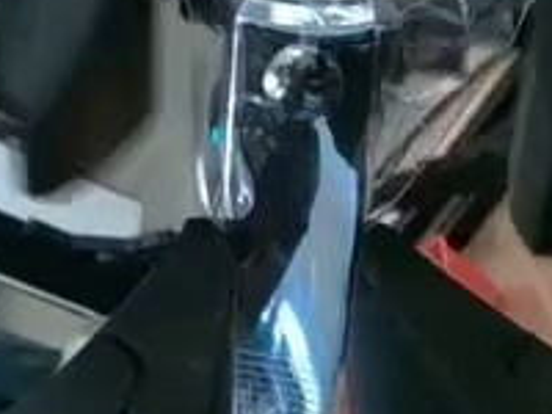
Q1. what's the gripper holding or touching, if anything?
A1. seems to be a long, shiny, reflective item

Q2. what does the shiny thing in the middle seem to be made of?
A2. looks like clear plastic or polished metal

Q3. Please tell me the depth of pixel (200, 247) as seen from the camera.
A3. 9.7 cm

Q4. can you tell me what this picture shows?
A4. a blurry close-up of a shiny, reflective object between two black gripper fingers, with a cluttered background that has something red on the right.

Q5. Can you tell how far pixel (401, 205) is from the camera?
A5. 67.8 cm

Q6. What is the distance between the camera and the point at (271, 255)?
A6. 11.2 cm

